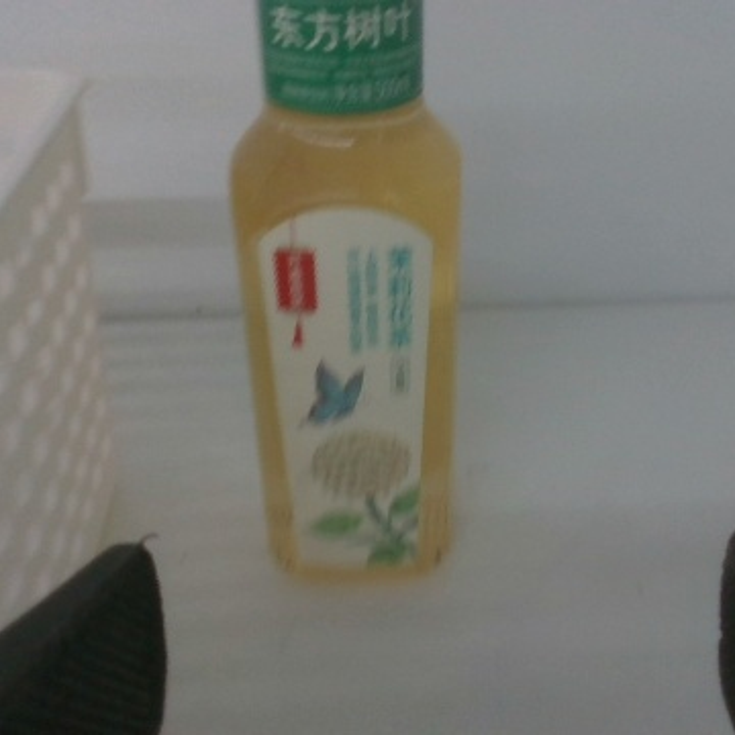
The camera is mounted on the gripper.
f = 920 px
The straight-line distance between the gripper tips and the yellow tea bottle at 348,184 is 12 cm.
